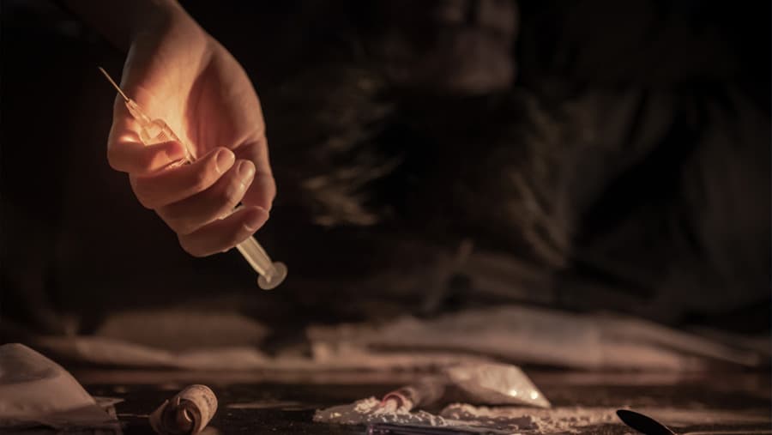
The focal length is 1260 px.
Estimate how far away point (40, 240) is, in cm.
82.9
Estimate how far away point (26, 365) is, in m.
0.542
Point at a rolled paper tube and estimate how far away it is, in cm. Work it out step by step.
Position in the image: (417, 394)
Opposite edges: (381, 403), (444, 387)
Span in the image = √((444 − 381)² + (403 − 387)²) = 65 px
Real span ≈ 3.3 cm
Depth = focal length × real span ÷ span in the image = 1260 × 3.3 ÷ 65 = 64.0 cm
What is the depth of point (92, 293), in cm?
82.7
